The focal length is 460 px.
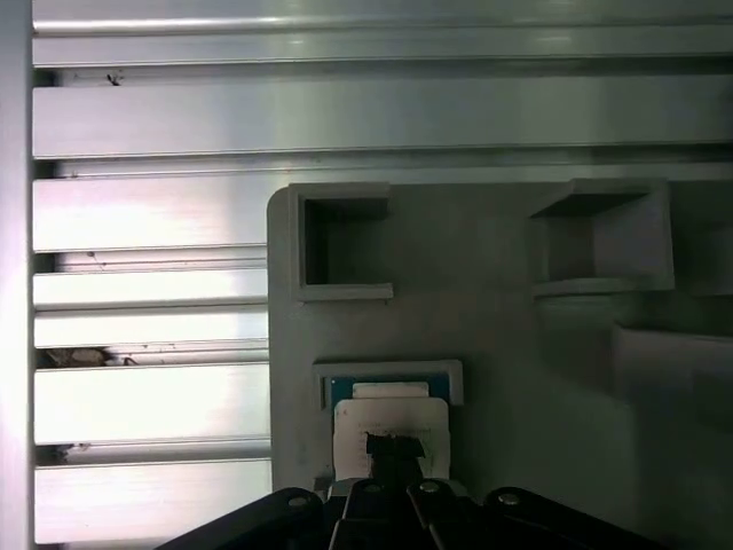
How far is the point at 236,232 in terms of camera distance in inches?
7.43

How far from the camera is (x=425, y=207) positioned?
0.608 feet

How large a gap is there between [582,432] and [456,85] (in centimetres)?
15.4

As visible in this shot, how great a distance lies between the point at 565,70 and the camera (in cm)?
19.7

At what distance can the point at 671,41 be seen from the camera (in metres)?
0.20

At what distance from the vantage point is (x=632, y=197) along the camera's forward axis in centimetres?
15.6

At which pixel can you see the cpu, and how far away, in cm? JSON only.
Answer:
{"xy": [356, 427], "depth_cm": 16.7}

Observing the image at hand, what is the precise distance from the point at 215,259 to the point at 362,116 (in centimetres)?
8.6

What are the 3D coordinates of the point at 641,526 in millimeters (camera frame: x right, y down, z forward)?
(113, 100, 183)

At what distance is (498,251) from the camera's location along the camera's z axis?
0.607ft

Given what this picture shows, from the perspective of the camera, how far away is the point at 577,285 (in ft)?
0.51

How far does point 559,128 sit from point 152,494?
0.752 ft

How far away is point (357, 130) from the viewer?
192mm

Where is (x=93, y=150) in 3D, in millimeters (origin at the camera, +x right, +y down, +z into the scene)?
(-115, -55, 190)

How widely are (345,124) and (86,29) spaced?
118 mm
